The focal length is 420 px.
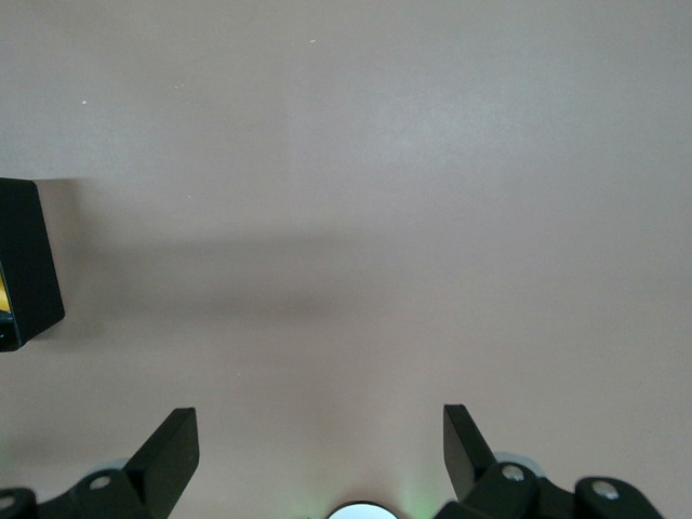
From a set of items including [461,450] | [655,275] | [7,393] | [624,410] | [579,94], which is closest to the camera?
[461,450]

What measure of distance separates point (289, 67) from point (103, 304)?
1.547 feet

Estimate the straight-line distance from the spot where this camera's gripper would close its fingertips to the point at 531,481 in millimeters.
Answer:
84

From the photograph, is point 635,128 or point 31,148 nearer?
point 635,128

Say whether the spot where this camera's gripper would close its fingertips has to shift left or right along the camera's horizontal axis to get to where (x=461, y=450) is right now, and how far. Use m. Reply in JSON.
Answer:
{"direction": "right", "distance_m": 0.044}

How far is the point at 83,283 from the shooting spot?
2.185ft

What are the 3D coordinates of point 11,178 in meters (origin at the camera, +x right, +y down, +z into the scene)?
(-0.509, -0.124, 0.625)

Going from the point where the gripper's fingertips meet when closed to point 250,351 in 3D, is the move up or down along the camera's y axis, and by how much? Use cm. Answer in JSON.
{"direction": "down", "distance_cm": 8.7}

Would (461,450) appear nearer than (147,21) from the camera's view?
Yes

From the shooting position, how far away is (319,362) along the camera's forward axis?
26.44 inches

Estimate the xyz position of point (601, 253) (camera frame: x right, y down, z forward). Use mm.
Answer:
(370, -11, 608)

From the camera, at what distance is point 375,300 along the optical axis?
644 mm

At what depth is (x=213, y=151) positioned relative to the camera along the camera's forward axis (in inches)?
23.99

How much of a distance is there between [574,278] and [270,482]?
605 millimetres

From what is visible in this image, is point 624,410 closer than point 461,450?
No

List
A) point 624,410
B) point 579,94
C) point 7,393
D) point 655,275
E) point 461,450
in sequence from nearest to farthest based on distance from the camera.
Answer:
1. point 461,450
2. point 579,94
3. point 655,275
4. point 624,410
5. point 7,393

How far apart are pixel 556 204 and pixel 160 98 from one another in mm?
588

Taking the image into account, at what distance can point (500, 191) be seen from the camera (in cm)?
59.8

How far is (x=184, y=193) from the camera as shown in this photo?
62.5 centimetres

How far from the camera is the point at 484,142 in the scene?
585mm

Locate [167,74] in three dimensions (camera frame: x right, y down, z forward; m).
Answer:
(-0.258, -0.266, 0.589)

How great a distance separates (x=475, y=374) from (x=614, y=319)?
224 millimetres

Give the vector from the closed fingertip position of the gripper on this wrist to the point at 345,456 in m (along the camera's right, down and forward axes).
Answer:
(0.005, 0.272, 0.543)

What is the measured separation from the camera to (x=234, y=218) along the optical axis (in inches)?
24.79

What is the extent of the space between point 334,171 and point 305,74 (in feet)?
0.455

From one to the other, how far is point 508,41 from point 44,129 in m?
0.676

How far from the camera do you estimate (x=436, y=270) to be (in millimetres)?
628
